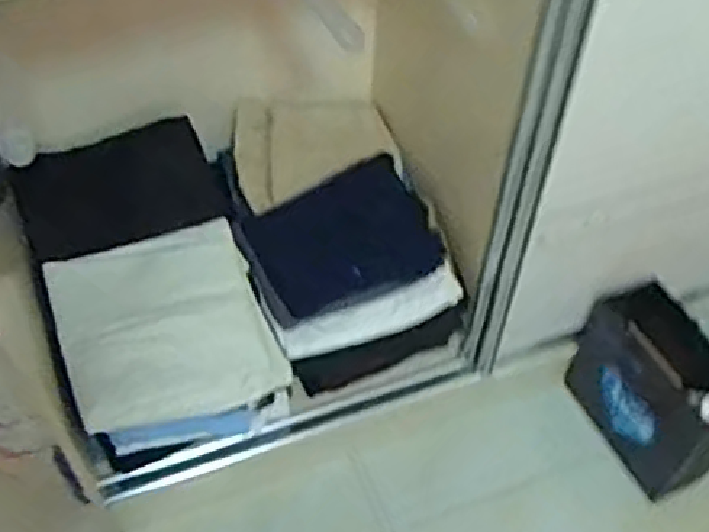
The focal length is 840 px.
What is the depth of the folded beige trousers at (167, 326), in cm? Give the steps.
Edges: (62, 357), (259, 304)
Real size ~ 36.7 cm
Size in the image = sqrt((259 - 62)**2 + (357 - 304)**2) = 204 px
Distance = focal length * real size / size in the image = 840 * 36.7 / 204 = 151.1 cm
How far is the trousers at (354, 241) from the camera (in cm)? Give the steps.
Edges: (261, 271), (422, 203)
Real size ~ 33.7 cm
Size in the image = sqrt((422 - 261)**2 + (271 - 203)**2) = 175 px
Distance = focal length * real size / size in the image = 840 * 33.7 / 175 = 161.8 cm
